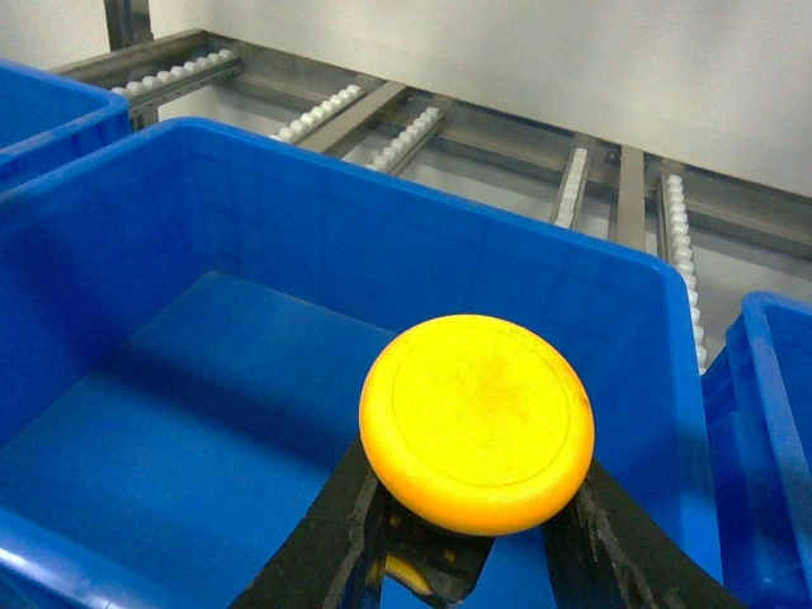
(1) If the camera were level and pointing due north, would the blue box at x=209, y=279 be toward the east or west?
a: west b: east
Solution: a
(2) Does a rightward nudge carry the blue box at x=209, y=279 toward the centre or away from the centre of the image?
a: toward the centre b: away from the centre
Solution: a
